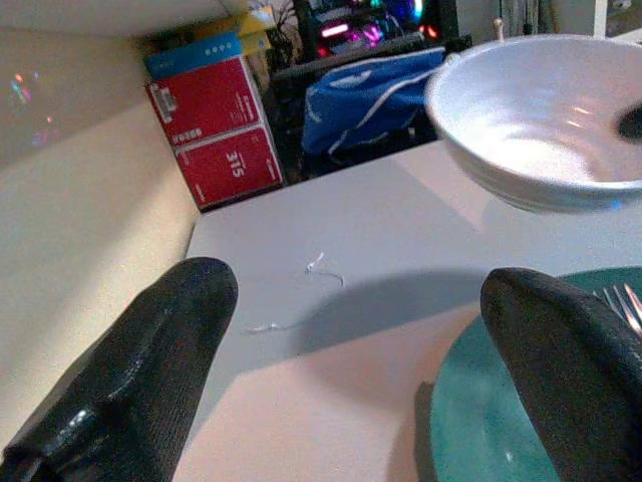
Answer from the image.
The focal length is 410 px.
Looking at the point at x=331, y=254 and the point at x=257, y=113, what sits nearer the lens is the point at x=331, y=254.
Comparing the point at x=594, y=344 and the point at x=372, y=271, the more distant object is the point at x=372, y=271.
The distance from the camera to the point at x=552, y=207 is 0.20 meters.
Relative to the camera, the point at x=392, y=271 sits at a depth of 0.36 meters.
